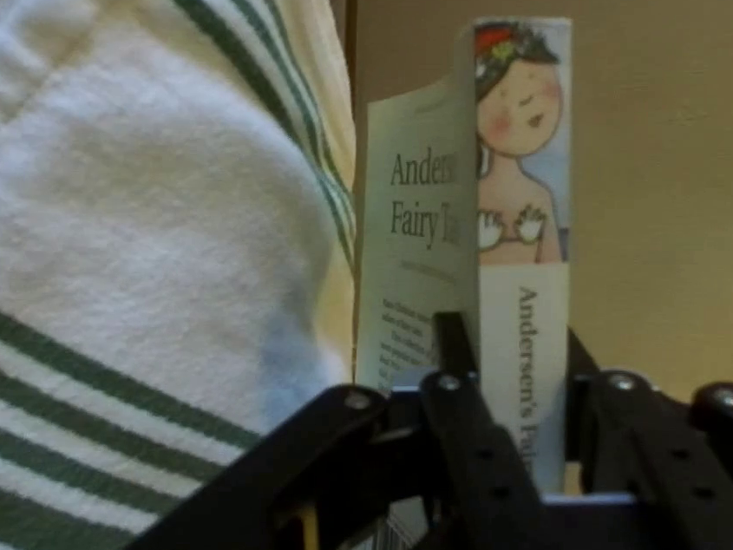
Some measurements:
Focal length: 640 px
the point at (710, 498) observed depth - 3.4 inches.
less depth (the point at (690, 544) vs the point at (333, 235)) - The point at (690, 544).
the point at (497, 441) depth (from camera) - 3.9 inches.
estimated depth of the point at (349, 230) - 10.2 inches.
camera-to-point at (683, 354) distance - 47.0 inches.
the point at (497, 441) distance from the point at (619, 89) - 45.2 inches.
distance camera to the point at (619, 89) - 43.5 inches.
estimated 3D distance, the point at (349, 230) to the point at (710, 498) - 7.5 inches.
